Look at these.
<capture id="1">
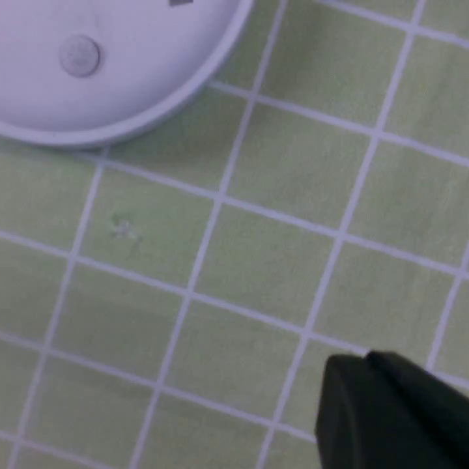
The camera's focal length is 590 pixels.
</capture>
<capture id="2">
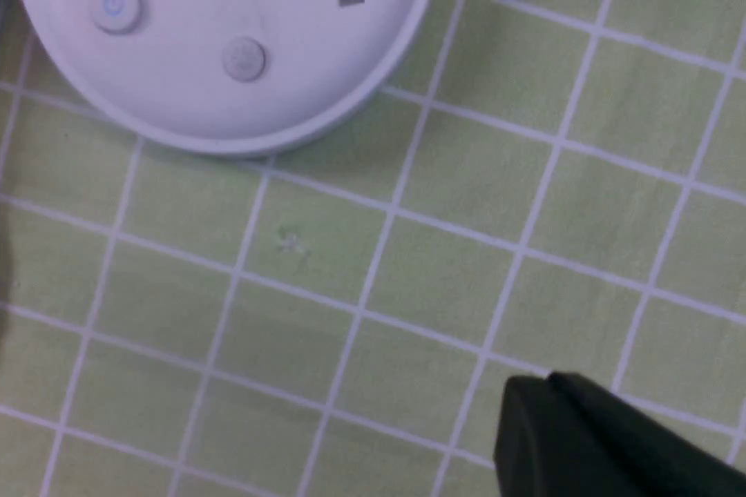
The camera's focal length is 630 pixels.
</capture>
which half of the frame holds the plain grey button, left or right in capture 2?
left
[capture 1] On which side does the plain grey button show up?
left
